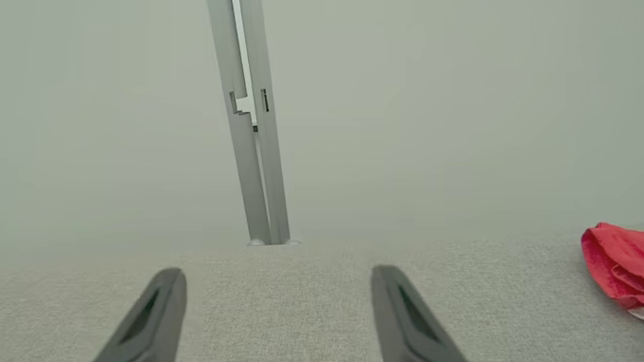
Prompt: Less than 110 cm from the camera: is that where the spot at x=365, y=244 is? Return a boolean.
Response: True

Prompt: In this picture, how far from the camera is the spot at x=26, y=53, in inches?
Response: 30.3 in

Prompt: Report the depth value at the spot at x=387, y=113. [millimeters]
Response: 761 mm

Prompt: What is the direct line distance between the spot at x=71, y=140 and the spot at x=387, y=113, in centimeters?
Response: 55.0 cm

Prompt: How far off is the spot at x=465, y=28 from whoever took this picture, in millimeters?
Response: 719 mm

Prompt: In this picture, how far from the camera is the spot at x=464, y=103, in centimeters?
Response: 75.0 cm

